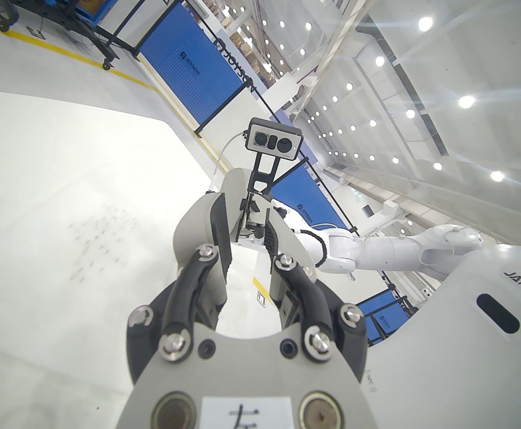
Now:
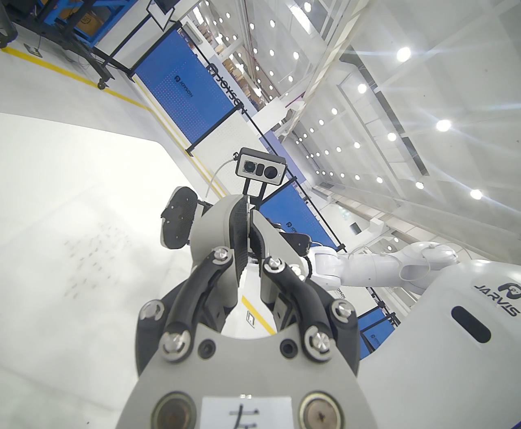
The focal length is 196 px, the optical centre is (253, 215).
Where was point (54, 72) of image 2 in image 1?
[58, 54]
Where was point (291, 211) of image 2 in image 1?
[302, 194]
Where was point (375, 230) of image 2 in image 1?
[388, 213]
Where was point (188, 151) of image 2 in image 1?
[196, 132]
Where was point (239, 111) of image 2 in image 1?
[248, 88]
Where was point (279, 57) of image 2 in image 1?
[290, 29]
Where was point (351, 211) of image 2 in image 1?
[364, 193]
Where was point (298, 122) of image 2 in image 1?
[311, 100]
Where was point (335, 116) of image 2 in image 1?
[350, 92]
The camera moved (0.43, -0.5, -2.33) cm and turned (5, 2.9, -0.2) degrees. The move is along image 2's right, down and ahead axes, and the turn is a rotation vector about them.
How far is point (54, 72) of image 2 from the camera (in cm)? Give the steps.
In image 1: (58, 54)
Lens distortion: too large to triangulate
Depth ≈ 145.6 cm
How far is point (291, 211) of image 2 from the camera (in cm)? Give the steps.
In image 1: (302, 194)
Lens distortion: small
With the camera's turn undone = (302, 194) rotated by (-5, -2.9, 0.2) degrees = (291, 211)
Disparity in x = 291 − 291 = 0 px, too small to triangulate
Depth ≈ 347.0 cm
